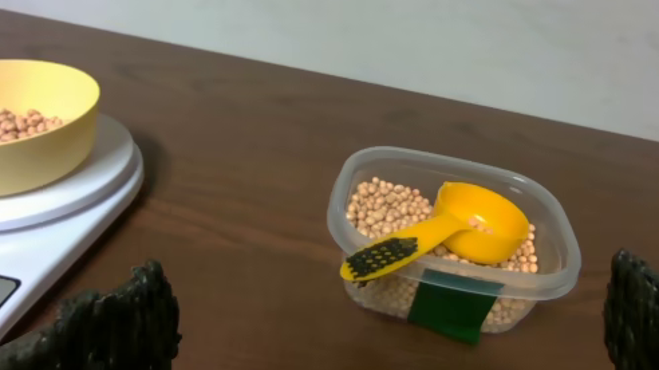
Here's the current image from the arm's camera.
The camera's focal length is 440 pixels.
Q1. I need the distance between the fingertips and the scale at (27, 232).
Options: 9.8 centimetres | 46.5 centimetres | 27.7 centimetres | 16.4 centimetres
A1. 27.7 centimetres

Q2. I need the distance between the fingertips and the bowl at (6, 168).
Options: 118.7 centimetres | 26.4 centimetres | 56.0 centimetres
A2. 26.4 centimetres

